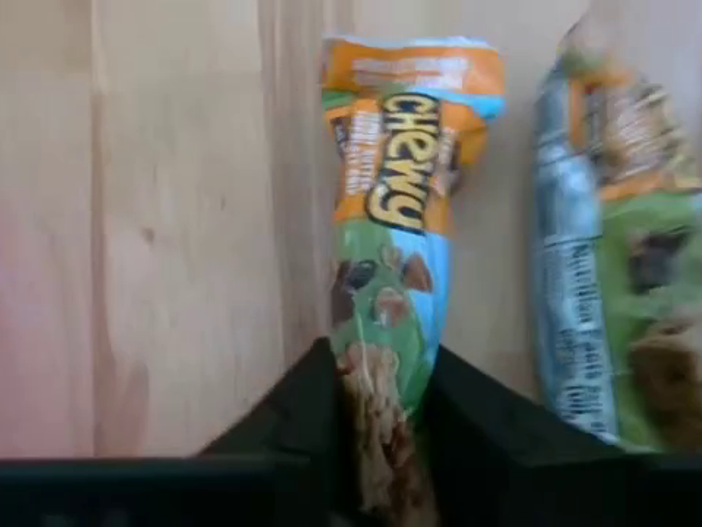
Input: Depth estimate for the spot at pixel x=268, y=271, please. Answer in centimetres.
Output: 11
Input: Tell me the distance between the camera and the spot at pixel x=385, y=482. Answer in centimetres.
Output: 8
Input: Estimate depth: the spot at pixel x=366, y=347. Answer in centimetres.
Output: 8
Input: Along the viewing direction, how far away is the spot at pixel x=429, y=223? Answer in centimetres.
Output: 9
